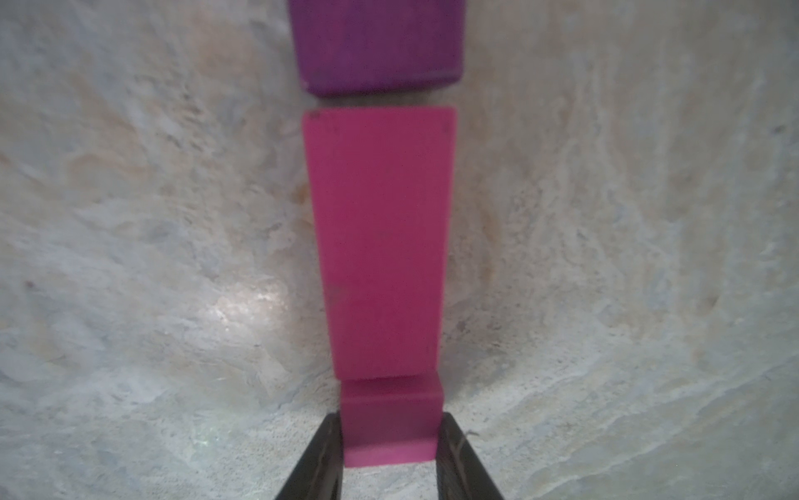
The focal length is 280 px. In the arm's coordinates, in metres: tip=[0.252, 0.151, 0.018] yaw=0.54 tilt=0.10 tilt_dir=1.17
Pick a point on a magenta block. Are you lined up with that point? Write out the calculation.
Magenta block: pixel (392, 410)
Spot straight below the gripper: (390, 422)
Offset right in the picture ≈ 0.000 m
Offset up in the picture ≈ 0.015 m
Picture right, in the arm's axes = (cos(yaw), sin(yaw)) = (cos(0.54), sin(0.54)) = (0.858, 0.514)
Picture up, in the arm's axes = (-sin(yaw), cos(yaw)) = (-0.514, 0.858)
Move = offset right · picture right + offset up · picture up = 0.000 · (0.858, 0.514) + 0.015 · (-0.514, 0.858) = (-0.008, 0.013) m
Target = tip + move = (0.252, 0.151) + (-0.008, 0.013) = (0.244, 0.164) m
Length of the move = √((-0.008)² + 0.013²) = 0.015 m
Lined up (within 0.02 m)? 0.015 < 0.02, so yes
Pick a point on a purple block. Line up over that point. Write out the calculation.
Purple block: pixel (367, 46)
Spot straight below the gripper: (390, 422)
Offset right in the picture ≈ -0.005 m
Offset up in the picture ≈ 0.096 m
Picture right, in the arm's axes = (cos(yaw), sin(yaw)) = (cos(0.54), sin(0.54)) = (0.858, 0.514)
Picture up, in the arm's axes = (-sin(yaw), cos(yaw)) = (-0.514, 0.858)
Move = offset right · picture right + offset up · picture up = -0.005 · (0.858, 0.514) + 0.096 · (-0.514, 0.858) = (-0.054, 0.080) m
Target = tip + move = (0.252, 0.151) + (-0.054, 0.080) = (0.198, 0.231) m
Length of the move = √((-0.054)² + 0.080²) = 0.097 m
Lined up before moving (within 0.02 m)? 0.097 ≥ 0.02, so no
